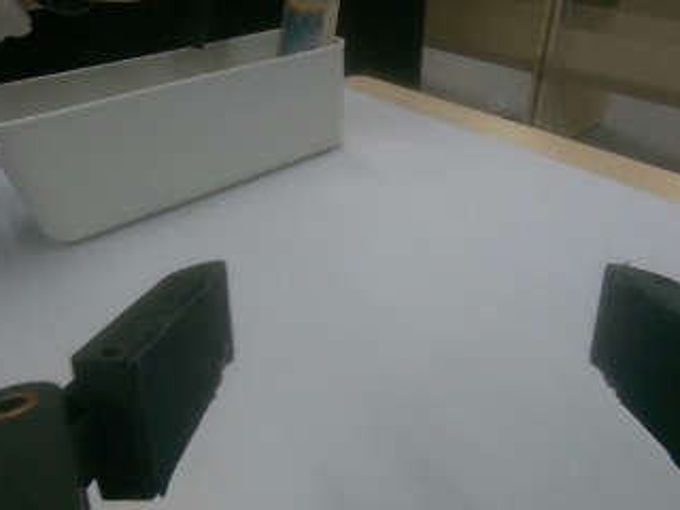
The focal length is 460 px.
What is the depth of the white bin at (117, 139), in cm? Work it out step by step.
Physical size ≈ 25.5 cm
Opposite edges: (4, 169), (341, 102)
Size in pixels = √((341 − 4)² + (169 − 102)²) = 344 px
Depth = focal length × physical size ÷ size in pixels = 460 × 25.5 ÷ 344 = 34.1 cm
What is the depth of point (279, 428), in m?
0.21
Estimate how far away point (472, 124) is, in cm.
52.0
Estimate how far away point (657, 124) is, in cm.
210.2
